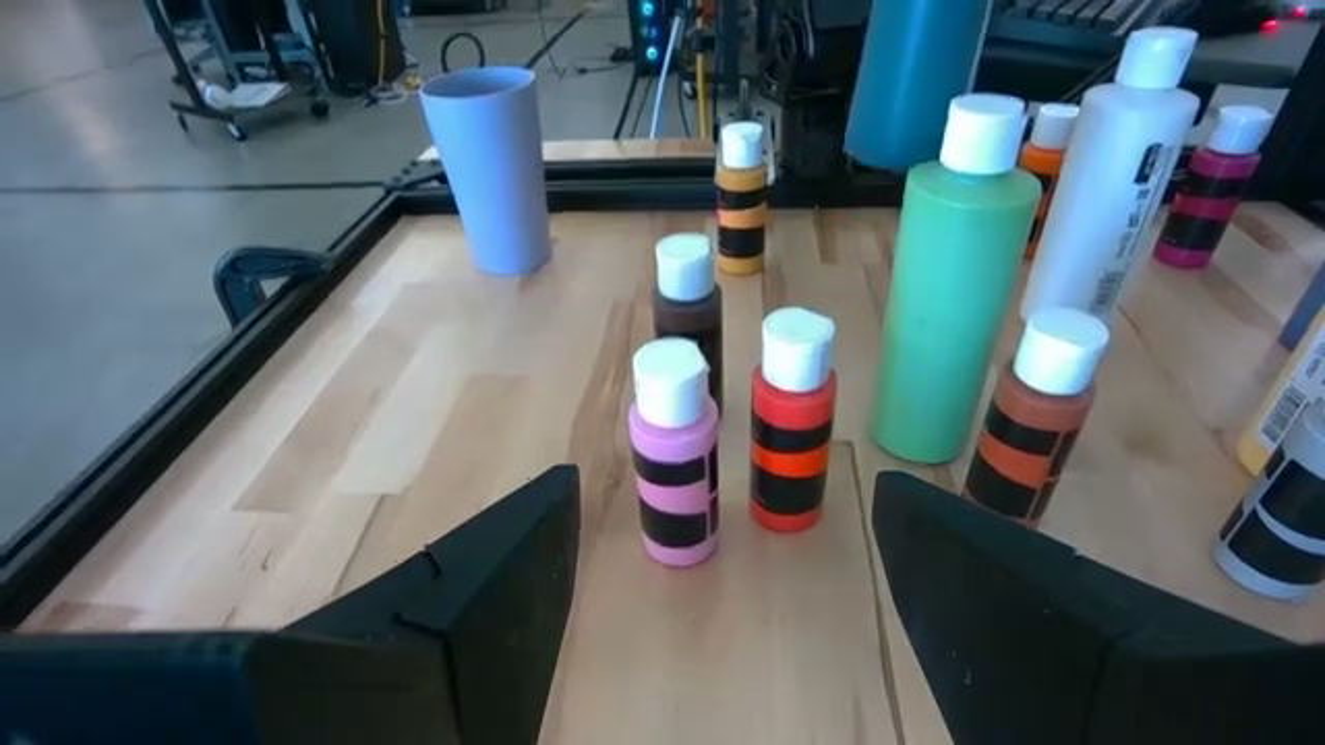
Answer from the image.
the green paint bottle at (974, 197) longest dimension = 16 centimeters
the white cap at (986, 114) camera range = 24 centimeters
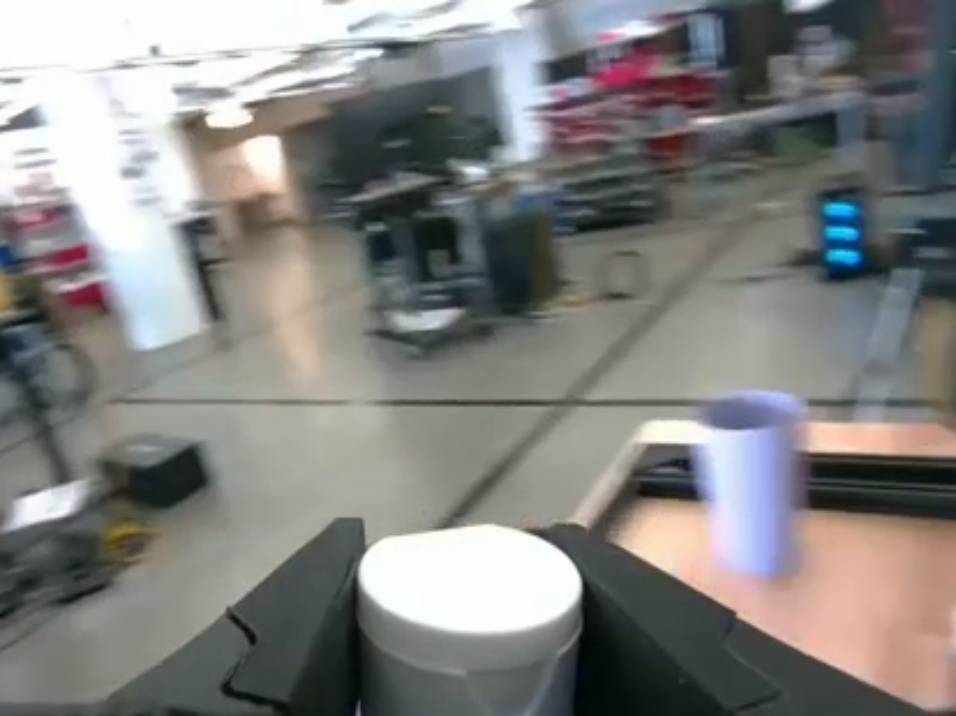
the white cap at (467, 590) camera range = 8 centimeters
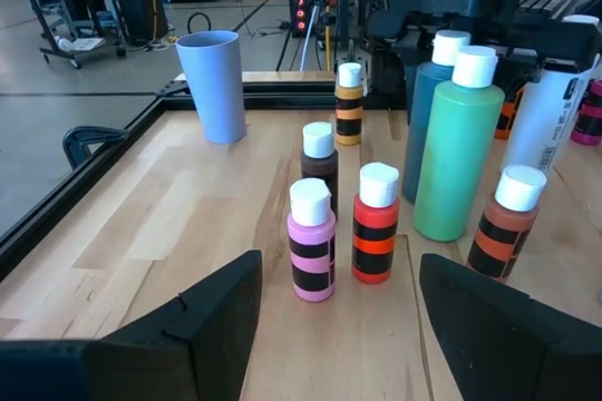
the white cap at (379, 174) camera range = 25 centimeters
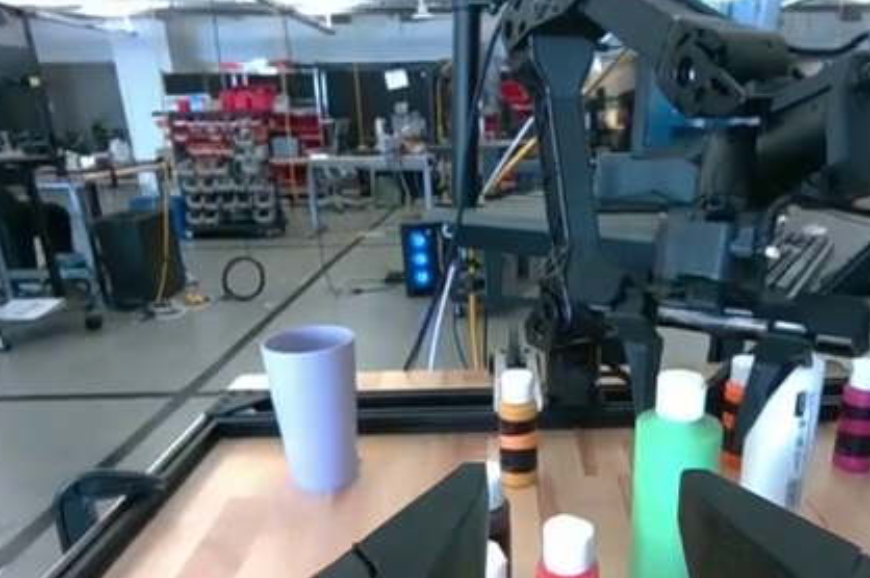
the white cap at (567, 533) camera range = 35 centimeters
